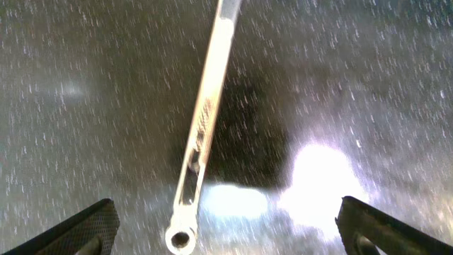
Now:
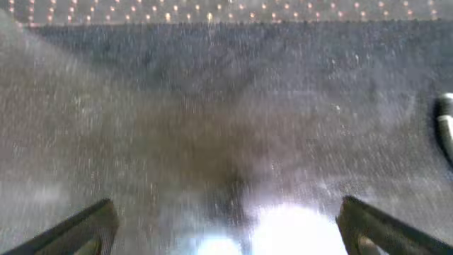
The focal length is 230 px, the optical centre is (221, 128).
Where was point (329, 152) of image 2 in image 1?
out of view
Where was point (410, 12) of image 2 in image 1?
out of view
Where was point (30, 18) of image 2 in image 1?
out of view
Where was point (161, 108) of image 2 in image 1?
out of view
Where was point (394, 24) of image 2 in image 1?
out of view
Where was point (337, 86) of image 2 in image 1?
out of view
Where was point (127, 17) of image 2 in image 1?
out of view
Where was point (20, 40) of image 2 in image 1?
out of view
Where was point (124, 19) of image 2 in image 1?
out of view
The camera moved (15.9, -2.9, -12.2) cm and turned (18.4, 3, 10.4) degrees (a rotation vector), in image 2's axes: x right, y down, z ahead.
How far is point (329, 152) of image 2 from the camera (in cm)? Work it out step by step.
In image 1: out of view, so can't triangulate
Estimated depth ≈ 24.9 cm
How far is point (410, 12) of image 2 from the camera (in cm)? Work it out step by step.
In image 1: out of view, so can't triangulate
Estimated depth ≈ 26.2 cm
